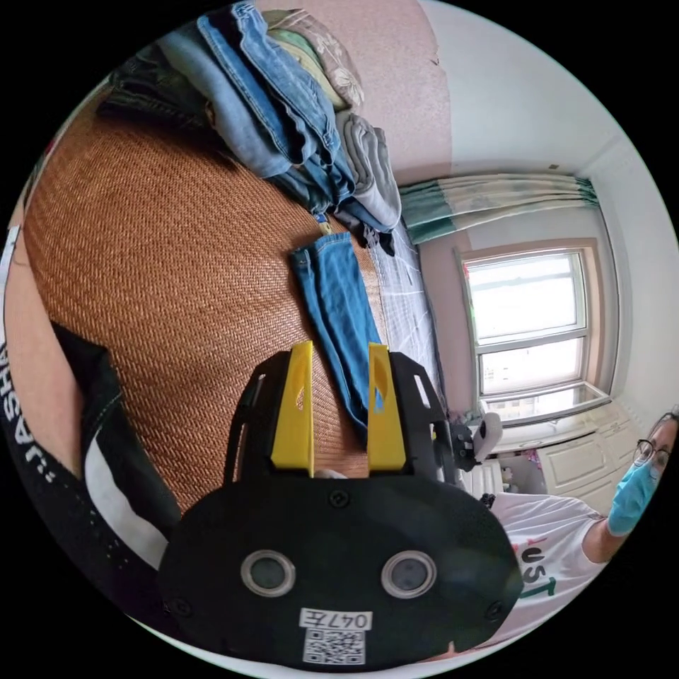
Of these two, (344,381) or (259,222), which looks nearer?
(259,222)

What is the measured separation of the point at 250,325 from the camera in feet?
1.23

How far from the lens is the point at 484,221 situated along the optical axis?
9.202 feet

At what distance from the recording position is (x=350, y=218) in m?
0.82

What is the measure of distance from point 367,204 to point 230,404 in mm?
868

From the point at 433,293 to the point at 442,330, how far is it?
2.664ft

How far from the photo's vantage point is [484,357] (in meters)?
3.92

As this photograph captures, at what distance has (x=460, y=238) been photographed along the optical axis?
332.3 cm

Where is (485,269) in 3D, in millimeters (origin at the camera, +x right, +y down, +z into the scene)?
(3147, -1661, 3476)

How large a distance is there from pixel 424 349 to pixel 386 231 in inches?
78.14

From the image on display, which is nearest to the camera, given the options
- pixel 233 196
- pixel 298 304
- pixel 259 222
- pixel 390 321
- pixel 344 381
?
pixel 233 196

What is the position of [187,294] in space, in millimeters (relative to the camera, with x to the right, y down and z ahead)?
(-254, -83, 263)

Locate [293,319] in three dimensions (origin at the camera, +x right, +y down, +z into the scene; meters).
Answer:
(-0.123, -0.067, 0.499)

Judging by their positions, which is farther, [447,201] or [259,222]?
[447,201]

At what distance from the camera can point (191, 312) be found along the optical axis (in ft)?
0.88

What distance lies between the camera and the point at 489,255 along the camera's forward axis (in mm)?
3208

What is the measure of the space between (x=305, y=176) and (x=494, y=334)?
192.54 inches

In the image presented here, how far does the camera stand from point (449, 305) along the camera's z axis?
12.266ft

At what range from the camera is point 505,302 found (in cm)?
348.0

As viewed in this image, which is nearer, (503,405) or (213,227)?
(213,227)

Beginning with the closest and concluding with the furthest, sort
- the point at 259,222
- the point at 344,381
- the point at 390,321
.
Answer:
the point at 259,222 → the point at 344,381 → the point at 390,321

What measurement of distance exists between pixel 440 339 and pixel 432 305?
0.75 metres

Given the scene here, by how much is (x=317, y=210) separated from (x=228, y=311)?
0.49 meters
